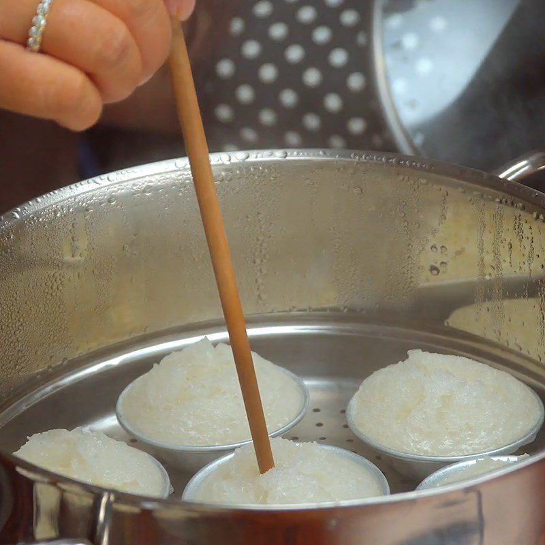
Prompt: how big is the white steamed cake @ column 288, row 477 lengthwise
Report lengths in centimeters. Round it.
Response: 7 centimeters.

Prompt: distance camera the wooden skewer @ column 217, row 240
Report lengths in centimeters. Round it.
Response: 47 centimeters.

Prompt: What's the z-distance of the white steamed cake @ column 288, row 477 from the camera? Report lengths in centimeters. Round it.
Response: 49 centimeters.

